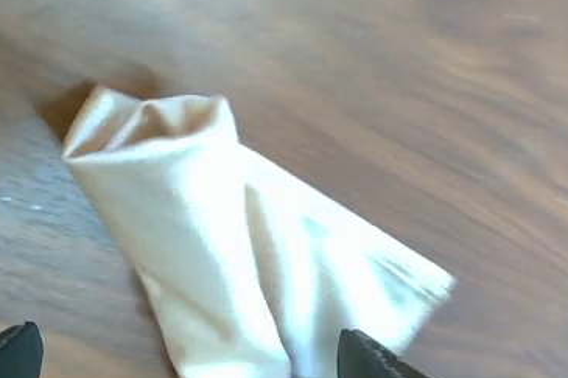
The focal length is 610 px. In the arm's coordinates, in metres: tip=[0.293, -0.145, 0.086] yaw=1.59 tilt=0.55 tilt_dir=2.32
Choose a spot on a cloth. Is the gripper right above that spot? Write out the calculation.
Cloth: pixel (153, 179)
Where the gripper would land: (118, 243)
Gap right in the picture ≈ 0.006 m
Gap up in the picture ≈ 0.026 m
Picture right, in the arm's axes = (cos(yaw), sin(yaw)) = (cos(1.59), sin(1.59)) = (-0.019, 1.000)
Picture up, in the arm's axes = (-sin(yaw), cos(yaw)) = (-1.000, -0.019)
Move = gap right × picture right + gap up × picture up = 0.006 × (-0.019, 1.000) + 0.026 × (-1.000, -0.019) = (-0.026, 0.006) m
Goal = tip + move = (0.293, -0.145) + (-0.026, 0.006) = (0.267, -0.139) m
Distance to move = √((-0.026)² + 0.006²) = 0.027 m
Lined up (within 0.02 m)? 0.027 ≥ 0.02, so no
